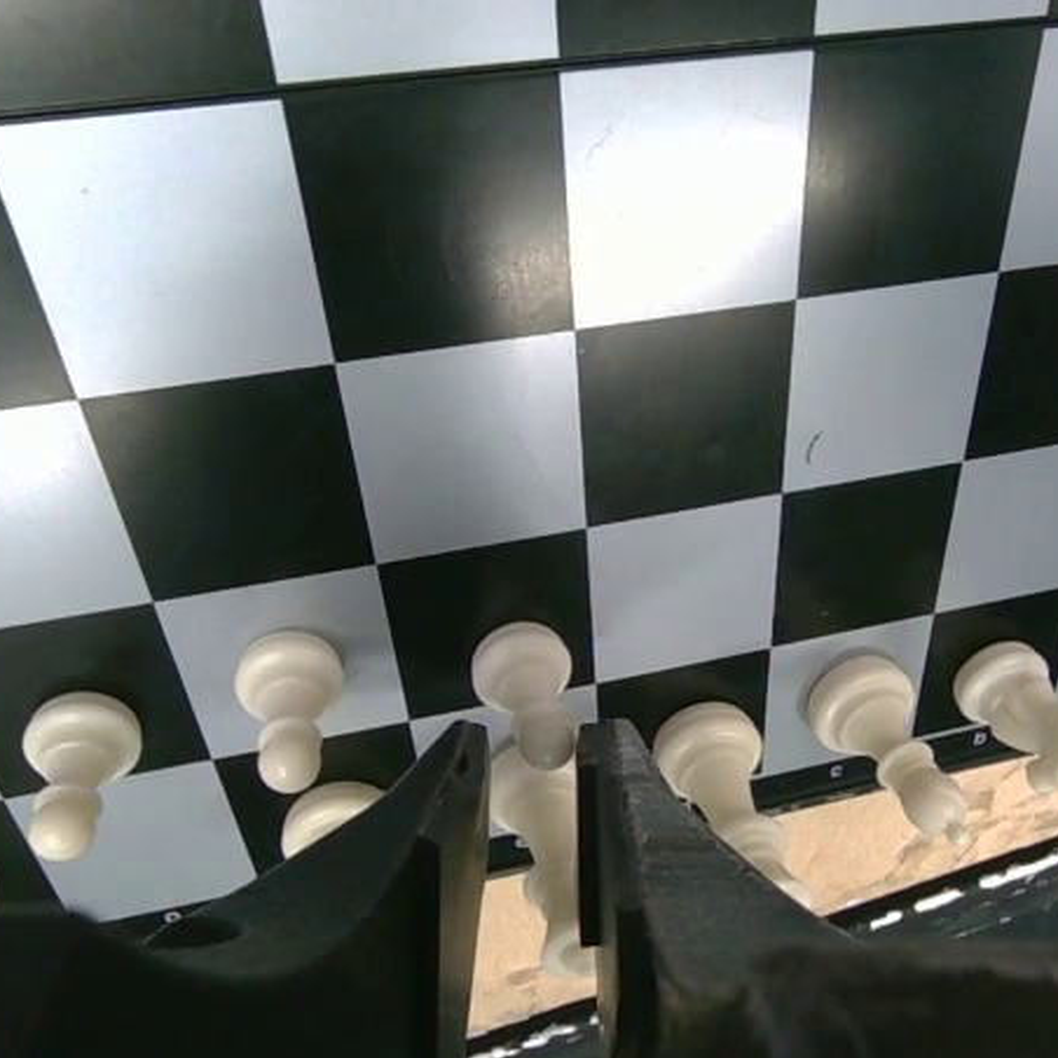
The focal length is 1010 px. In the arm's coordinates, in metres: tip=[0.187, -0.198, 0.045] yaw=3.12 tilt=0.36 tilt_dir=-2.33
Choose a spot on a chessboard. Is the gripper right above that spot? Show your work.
Chessboard: pixel (761, 338)
Going straight down, the gripper lands at: (530, 686)
Offset right in the image ~ 0.036 m
Offset up in the image ~ 0.053 m
Image right, in the arm's axes = (cos(yaw), sin(yaw)) = (cos(3.12), sin(3.12)) = (-1.000, 0.022)
Image up, in the arm's axes = (-sin(yaw), cos(yaw)) = (-0.022, -1.000)
Move = offset right * image right + offset up * image up = 0.036 * (-1.000, 0.022) + 0.053 * (-0.022, -1.000) = (-0.037, -0.052) m
New position = tip + move = (0.187, -0.198) + (-0.037, -0.052) = (0.150, -0.250) m
Distance to move = sqrt((-0.037)**2 + (-0.052)**2) = 0.064 m
Lined up (within 0.02 m)? 0.064 >= 0.02, so no
